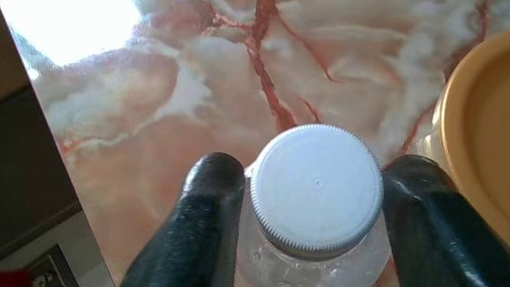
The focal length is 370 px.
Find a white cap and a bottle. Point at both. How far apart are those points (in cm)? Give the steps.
White cap: at (317, 186), depth ≈ 9.3 cm
Bottle: at (313, 249), depth ≈ 8.7 cm
Offset across the image ≈ 1.4 cm
Depth offset = 9.3 - 8.7 = 0.6 cm
Total distance = √(offset across the image² + depth offset²) = √(1.4² + 0.6²) = 1.5 cm
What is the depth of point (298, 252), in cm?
8.9
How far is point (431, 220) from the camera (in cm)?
7.2
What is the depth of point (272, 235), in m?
0.09
